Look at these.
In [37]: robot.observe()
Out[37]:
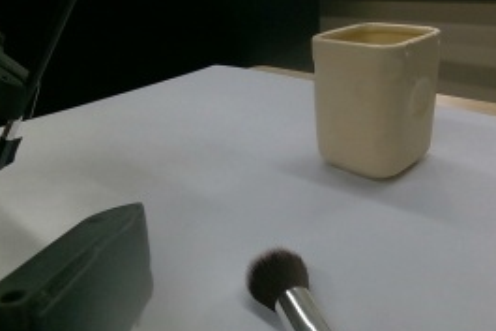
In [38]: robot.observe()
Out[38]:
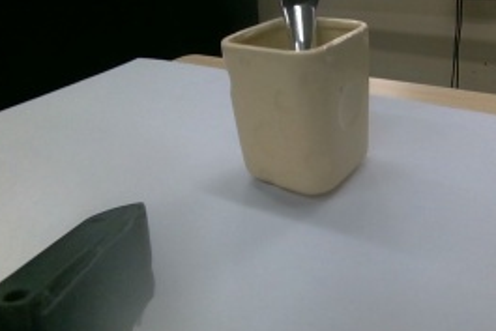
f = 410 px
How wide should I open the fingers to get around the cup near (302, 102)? 0.096 m
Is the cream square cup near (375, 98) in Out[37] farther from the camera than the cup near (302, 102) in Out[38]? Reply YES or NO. YES
